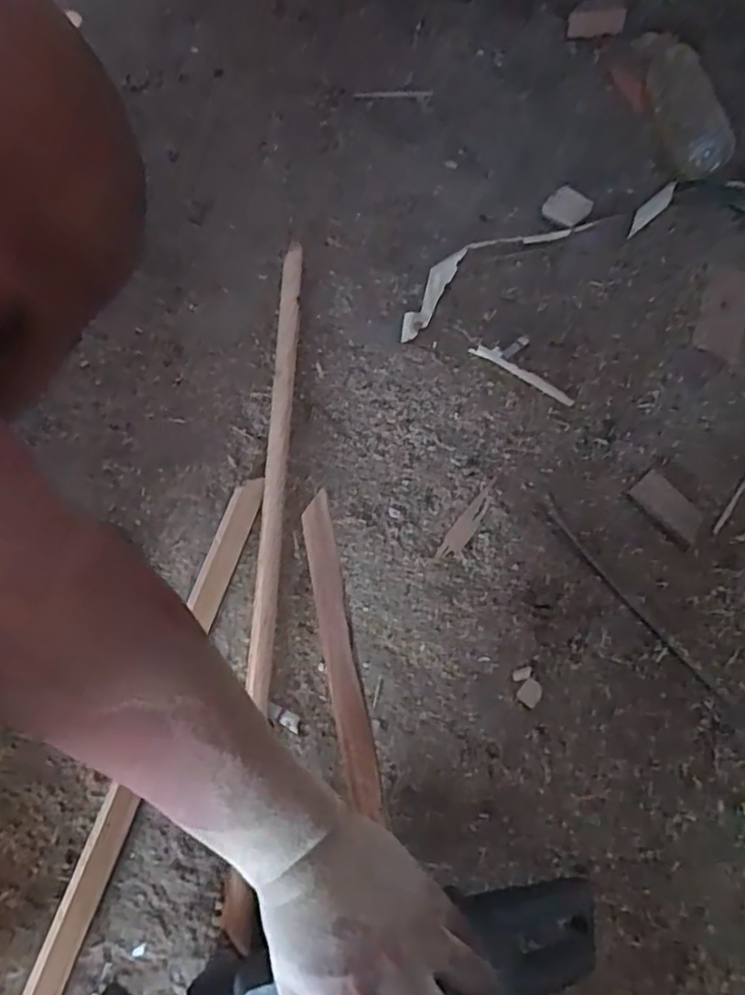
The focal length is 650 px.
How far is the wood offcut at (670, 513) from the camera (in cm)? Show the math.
Endpoints: (638, 481), (697, 537)
Actual size ≈ 7.3 cm
Apparent size = √((697 − 638)² + (537 − 481)²) = 81 px
Distance = focal length × actual size ÷ apparent size = 650 × 7.3 ÷ 81 = 58.6 cm
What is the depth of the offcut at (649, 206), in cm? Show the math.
Endpoints: (675, 181), (627, 238)
Actual size ≈ 7.8 cm
Apparent size = √((675 − 627)² + (238 − 181)²) = 75 px
Distance = focal length × actual size ÷ apparent size = 650 × 7.8 ÷ 75 = 67.6 cm
